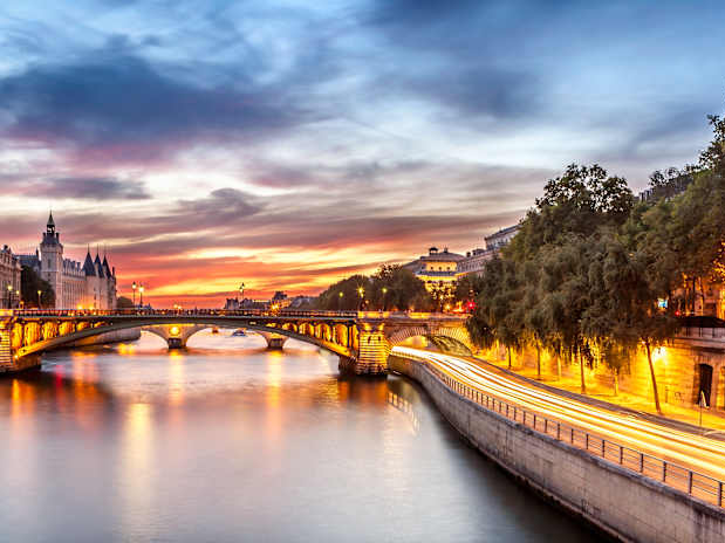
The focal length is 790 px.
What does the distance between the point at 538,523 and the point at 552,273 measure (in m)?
22.2

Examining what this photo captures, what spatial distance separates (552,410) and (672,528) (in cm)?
1732

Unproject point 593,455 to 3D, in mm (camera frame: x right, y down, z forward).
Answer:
(7314, 5856, 25297)

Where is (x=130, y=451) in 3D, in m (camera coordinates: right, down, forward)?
(-13.13, 10.18, 44.13)

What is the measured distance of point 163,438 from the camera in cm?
4838

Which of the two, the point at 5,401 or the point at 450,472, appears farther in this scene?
the point at 5,401

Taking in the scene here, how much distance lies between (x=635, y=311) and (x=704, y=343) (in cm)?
341

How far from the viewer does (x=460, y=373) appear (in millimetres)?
59355

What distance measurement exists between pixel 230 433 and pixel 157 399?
19358mm

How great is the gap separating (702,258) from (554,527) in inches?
781

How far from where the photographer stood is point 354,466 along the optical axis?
40232 mm

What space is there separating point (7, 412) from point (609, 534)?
47285 millimetres

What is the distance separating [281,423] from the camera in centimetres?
5420

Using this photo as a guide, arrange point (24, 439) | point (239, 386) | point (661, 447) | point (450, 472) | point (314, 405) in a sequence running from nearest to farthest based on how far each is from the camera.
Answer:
point (661, 447) < point (450, 472) < point (24, 439) < point (314, 405) < point (239, 386)

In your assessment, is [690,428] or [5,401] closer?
[690,428]

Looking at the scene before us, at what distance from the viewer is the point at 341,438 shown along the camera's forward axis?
158 ft

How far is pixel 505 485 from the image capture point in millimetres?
33504

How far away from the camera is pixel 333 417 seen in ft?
186

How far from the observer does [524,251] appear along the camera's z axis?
72.7 metres

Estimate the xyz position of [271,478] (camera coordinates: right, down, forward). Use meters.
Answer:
(-4.40, 9.95, 37.77)

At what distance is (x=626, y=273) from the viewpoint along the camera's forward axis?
3842cm

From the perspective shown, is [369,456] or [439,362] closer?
[369,456]

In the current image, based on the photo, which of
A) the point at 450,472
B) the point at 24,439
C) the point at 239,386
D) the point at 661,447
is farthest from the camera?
the point at 239,386
